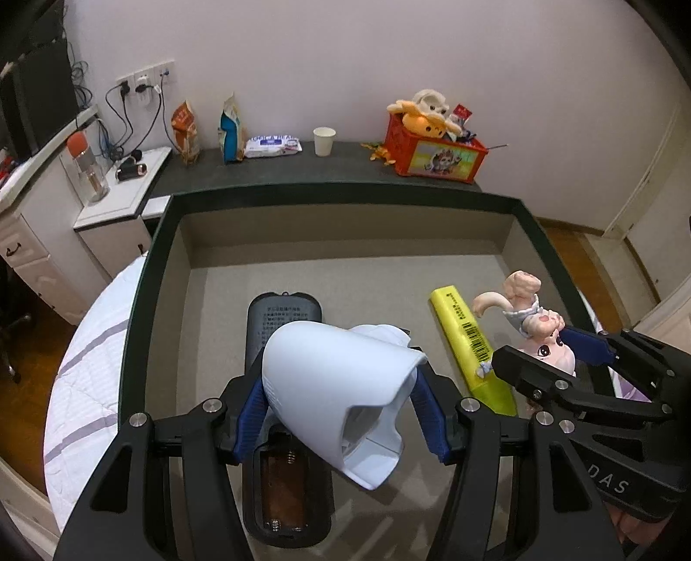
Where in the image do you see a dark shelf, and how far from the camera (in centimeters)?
(275, 170), 77.7 centimeters

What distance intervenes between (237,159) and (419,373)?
0.893m

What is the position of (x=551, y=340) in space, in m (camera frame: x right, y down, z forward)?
(0.112, 0.032, 0.111)

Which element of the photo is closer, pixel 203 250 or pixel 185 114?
pixel 203 250

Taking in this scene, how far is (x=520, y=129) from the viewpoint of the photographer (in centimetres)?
94.7

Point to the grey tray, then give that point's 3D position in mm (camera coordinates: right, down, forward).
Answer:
(345, 241), at (0, -29, 201)

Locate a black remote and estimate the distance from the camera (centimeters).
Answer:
[286, 498], 9.6 centimeters

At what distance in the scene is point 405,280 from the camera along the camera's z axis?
0.197 meters

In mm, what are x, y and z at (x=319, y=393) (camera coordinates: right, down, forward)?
(-8, 36, 80)

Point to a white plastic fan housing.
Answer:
(336, 398)

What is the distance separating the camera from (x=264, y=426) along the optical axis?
114mm

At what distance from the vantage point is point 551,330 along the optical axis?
0.103 m

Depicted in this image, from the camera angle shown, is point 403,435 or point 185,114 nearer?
point 403,435

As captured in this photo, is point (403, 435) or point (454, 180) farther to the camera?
point (454, 180)

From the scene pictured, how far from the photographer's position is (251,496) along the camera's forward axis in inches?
3.71

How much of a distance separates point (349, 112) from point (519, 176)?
3.366ft

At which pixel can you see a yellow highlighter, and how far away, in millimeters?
(470,346), 154 millimeters

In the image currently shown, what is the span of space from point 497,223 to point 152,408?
0.285 m

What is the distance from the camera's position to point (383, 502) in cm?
10.9

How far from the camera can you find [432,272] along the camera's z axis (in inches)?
8.08

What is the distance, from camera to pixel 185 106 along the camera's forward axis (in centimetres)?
64.4

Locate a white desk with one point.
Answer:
(123,194)

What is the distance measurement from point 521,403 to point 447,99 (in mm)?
1099
